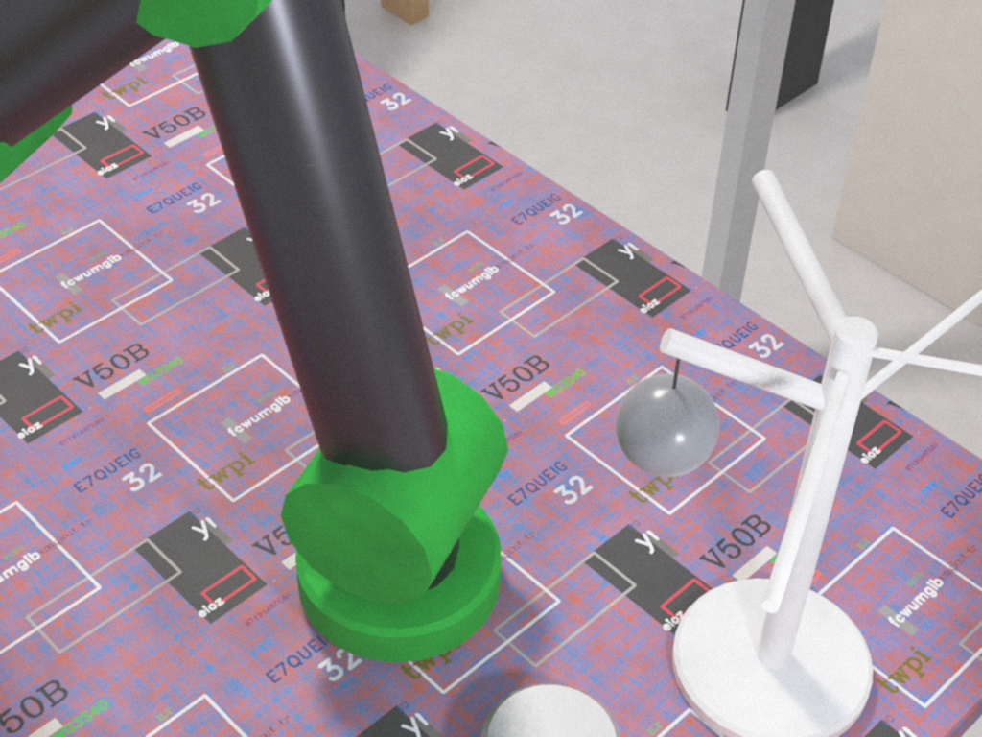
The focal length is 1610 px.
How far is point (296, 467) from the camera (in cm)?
115.3
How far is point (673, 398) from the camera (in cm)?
86.1
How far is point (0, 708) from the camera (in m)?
1.006
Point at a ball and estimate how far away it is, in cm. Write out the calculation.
Pixel: (666, 425)
Edge pixels: (667, 373), (667, 476)
Size in pixels = 476 - 373 = 103 px
True size ≈ 5.5 cm
Distance = focal length × true size / size in pixels = 1610 × 5.5 / 103 = 86.0 cm
